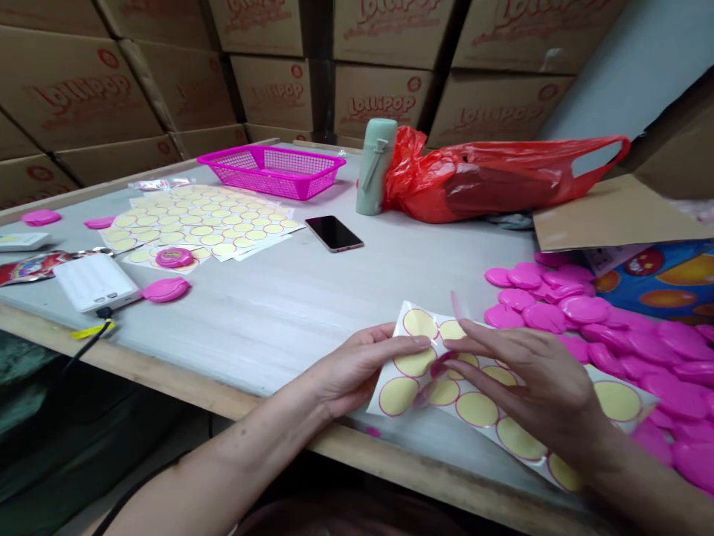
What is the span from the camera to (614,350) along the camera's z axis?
0.31 meters

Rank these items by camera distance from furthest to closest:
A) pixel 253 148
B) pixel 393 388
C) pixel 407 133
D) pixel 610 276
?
pixel 253 148 → pixel 407 133 → pixel 610 276 → pixel 393 388

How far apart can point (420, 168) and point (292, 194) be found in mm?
334

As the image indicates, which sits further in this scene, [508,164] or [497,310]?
[508,164]

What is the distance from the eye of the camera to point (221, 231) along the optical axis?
474 millimetres

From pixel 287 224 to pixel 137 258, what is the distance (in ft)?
0.92

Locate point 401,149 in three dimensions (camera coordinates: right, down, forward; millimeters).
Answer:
(104, -373, 557)

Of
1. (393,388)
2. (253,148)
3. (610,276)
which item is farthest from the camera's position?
(253,148)

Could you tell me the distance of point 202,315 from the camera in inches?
13.13

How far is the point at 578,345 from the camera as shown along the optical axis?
1.059ft

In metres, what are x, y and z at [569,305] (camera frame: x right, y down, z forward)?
(0.320, 0.075, 0.356)

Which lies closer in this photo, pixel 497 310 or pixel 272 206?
pixel 497 310

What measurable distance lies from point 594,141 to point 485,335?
20.67 inches

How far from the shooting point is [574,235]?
40.0cm

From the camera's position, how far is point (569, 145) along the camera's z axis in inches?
16.74

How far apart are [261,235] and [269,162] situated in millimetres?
497

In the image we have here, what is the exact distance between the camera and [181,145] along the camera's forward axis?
1180mm

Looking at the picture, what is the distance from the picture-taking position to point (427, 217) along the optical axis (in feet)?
1.84

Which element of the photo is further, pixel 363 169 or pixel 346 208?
pixel 346 208

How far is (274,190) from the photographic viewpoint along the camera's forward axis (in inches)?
24.64

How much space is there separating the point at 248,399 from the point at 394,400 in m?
0.15

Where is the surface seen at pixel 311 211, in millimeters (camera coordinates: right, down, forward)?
(-115, -190, 588)

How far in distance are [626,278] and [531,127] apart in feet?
3.81
